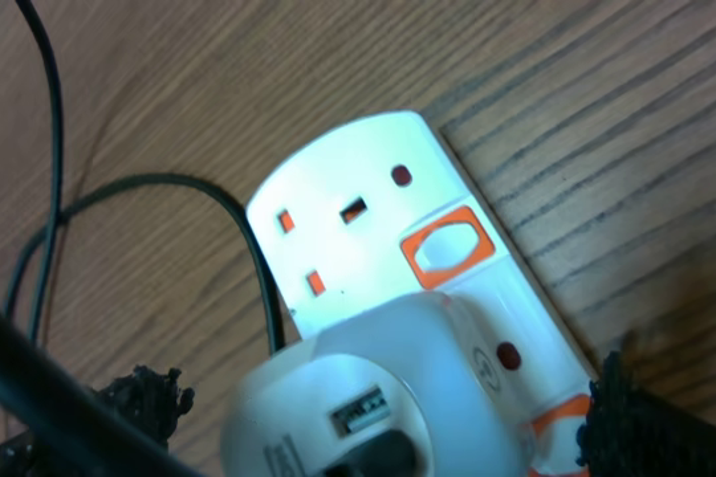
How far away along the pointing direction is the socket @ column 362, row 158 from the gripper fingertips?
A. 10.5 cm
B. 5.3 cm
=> B.
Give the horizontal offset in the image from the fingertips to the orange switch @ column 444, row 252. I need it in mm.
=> right 16 mm
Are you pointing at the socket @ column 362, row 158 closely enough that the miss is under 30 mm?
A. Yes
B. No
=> B.
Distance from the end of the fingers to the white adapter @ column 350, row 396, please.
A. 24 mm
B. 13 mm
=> B.
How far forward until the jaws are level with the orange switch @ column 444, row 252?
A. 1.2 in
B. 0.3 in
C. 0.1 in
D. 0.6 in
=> A.
